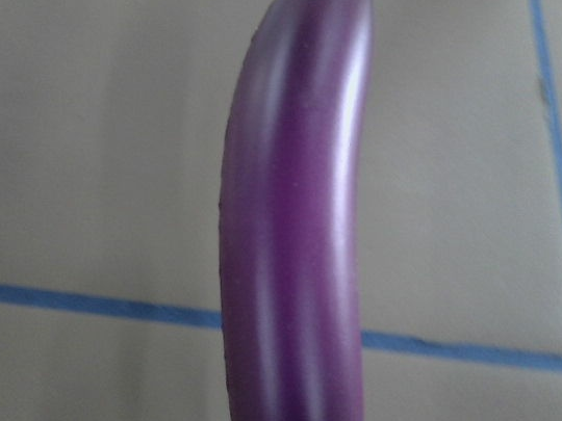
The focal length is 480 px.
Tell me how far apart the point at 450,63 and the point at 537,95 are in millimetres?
68

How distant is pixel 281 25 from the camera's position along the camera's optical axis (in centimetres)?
14.0

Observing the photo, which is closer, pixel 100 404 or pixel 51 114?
pixel 100 404

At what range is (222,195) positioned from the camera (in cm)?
13.9

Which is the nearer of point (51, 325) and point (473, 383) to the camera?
point (51, 325)

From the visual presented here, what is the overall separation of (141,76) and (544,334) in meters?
0.30

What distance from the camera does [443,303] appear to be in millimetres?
298

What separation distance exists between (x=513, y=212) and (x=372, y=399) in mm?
156

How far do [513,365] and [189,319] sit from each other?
7.60 inches

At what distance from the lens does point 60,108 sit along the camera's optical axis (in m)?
0.30

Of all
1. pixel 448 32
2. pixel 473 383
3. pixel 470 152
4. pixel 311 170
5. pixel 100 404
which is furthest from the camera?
pixel 448 32

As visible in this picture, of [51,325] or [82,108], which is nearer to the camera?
[51,325]

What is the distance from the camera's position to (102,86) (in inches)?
12.14

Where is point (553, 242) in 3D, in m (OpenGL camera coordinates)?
(0.178, -0.021, -0.322)

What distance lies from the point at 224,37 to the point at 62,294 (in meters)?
0.20

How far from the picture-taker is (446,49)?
0.36 m

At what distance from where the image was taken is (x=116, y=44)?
12.57 inches

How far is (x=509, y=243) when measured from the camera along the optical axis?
31.7cm

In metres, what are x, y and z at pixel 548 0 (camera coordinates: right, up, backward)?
(0.214, 0.168, -0.390)

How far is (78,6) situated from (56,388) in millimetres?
245

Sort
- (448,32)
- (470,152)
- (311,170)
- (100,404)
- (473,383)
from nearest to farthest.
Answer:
1. (311,170)
2. (100,404)
3. (473,383)
4. (470,152)
5. (448,32)

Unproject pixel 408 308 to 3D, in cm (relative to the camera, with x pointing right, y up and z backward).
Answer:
(7.6, -5.9, -29.3)

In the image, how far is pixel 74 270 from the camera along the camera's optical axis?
27.2 centimetres
